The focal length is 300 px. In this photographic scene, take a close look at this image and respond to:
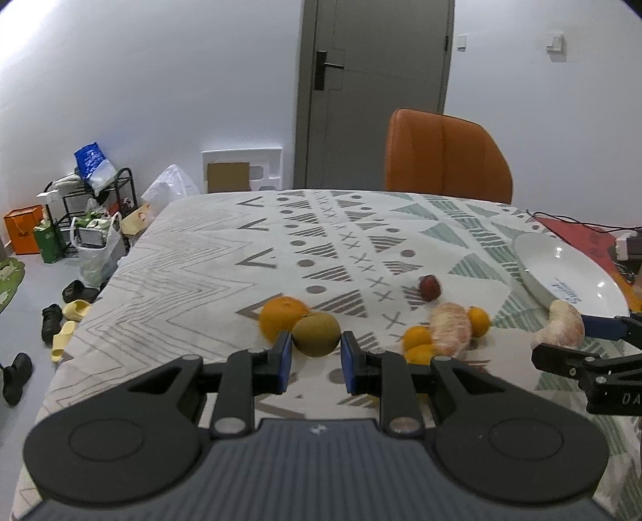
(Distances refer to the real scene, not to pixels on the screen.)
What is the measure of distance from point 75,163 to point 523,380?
218.0 centimetres

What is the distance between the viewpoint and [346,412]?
0.185m

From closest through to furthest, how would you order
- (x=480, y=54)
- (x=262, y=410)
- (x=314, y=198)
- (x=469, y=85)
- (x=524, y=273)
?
(x=262, y=410) → (x=524, y=273) → (x=314, y=198) → (x=480, y=54) → (x=469, y=85)

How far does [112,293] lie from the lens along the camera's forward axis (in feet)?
0.851

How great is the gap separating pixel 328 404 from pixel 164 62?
1777 millimetres

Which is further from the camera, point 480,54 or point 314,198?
point 480,54

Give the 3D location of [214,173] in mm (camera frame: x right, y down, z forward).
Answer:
(-581, -526, 1545)

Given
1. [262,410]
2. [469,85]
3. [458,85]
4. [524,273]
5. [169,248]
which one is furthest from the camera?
[458,85]

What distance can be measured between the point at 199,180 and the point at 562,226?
1.720 meters

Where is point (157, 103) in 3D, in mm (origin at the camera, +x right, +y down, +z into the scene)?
(-898, -917, 1304)

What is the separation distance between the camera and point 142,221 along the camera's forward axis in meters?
1.470

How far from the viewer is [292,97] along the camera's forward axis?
1432 millimetres

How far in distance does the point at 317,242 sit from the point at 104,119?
1771 mm

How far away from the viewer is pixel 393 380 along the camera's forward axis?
0.272 feet

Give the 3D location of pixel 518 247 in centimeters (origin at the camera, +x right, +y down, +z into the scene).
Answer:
(26.7, -2.7, 33.2)

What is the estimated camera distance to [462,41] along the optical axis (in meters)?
1.188

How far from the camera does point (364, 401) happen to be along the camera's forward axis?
0.192 metres

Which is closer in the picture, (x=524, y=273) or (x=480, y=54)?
(x=524, y=273)

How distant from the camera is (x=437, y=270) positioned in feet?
1.074

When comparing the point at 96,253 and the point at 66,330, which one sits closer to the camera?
the point at 66,330

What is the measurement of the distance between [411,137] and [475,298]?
0.562m

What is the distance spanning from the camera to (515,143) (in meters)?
1.026

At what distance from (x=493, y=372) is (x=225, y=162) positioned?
1.625 metres
